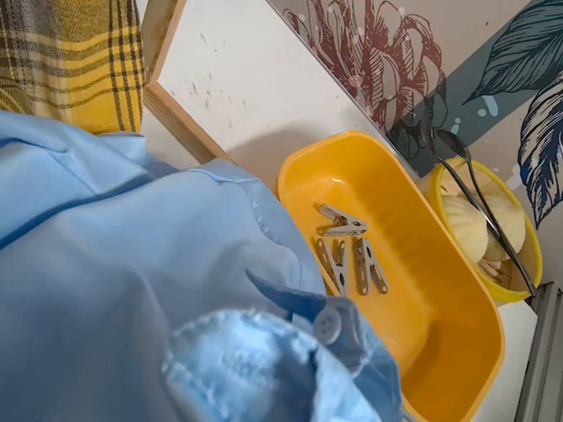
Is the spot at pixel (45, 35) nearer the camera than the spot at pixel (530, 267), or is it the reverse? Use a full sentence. When the spot at pixel (45, 35) and the spot at pixel (530, 267) are compared by distance to the camera, the closer is the spot at pixel (45, 35).
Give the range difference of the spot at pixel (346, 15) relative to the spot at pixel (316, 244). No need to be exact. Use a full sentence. With the spot at pixel (316, 244) set to zero depth, the spot at pixel (346, 15) sits at 17 cm.
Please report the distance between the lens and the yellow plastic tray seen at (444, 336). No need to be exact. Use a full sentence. Looking through the camera, the yellow plastic tray seen at (444, 336) is about 43 cm away.
